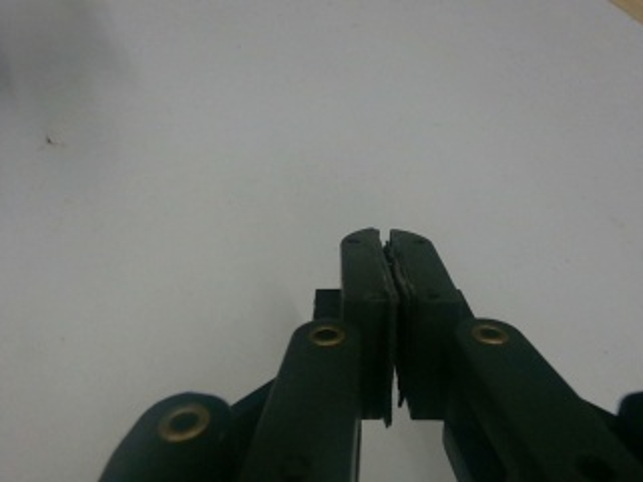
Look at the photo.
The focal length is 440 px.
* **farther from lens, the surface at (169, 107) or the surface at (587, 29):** the surface at (587, 29)
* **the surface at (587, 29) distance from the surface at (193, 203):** 32 centimeters
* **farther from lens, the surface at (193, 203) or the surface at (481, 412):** the surface at (193, 203)
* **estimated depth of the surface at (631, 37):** 32 centimeters
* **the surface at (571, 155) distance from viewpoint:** 23 centimeters
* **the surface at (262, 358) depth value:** 16 centimeters
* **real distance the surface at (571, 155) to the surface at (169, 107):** 22 centimeters
